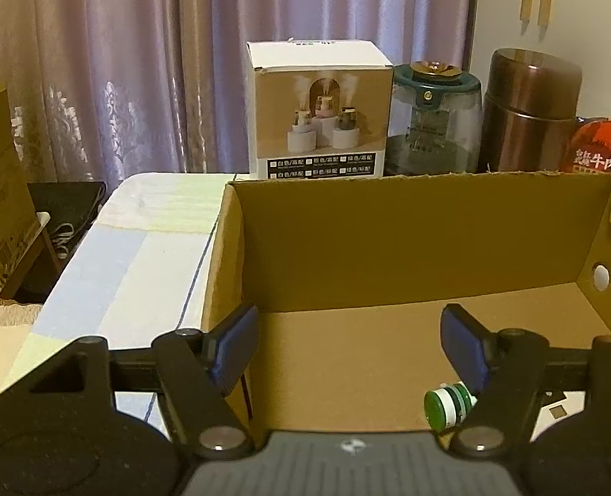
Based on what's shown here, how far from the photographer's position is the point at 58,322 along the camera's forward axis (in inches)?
14.21

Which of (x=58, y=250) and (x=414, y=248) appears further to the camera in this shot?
(x=58, y=250)

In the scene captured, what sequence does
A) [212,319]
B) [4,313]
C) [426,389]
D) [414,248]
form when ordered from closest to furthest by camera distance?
[212,319] → [426,389] → [414,248] → [4,313]

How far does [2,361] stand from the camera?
0.634 m

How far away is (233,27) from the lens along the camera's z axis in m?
1.174

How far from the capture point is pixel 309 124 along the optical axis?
401 millimetres

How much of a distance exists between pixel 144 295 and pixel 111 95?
45.84 inches

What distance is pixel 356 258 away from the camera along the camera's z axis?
1.140 ft

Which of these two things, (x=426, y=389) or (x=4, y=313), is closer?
(x=426, y=389)

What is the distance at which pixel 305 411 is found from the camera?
30.4 centimetres

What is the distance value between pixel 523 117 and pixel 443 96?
101mm

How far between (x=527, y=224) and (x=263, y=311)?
0.777 ft

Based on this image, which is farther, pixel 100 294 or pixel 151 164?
pixel 151 164

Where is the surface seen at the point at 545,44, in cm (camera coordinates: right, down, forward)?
(50.0, -42.3, 75.7)

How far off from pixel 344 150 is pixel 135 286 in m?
0.243

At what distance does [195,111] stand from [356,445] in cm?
135.8

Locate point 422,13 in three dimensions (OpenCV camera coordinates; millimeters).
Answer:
(348, -716, 1181)

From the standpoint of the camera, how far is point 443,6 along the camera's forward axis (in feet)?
3.750

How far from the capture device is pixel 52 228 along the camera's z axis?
122.3 centimetres

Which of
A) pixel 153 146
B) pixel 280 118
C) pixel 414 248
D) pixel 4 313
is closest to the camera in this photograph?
pixel 414 248

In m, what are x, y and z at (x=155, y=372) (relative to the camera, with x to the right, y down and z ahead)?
(-0.034, 0.028, 0.094)

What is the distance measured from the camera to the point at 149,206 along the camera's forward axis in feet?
1.696

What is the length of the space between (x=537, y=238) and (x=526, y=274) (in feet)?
0.139
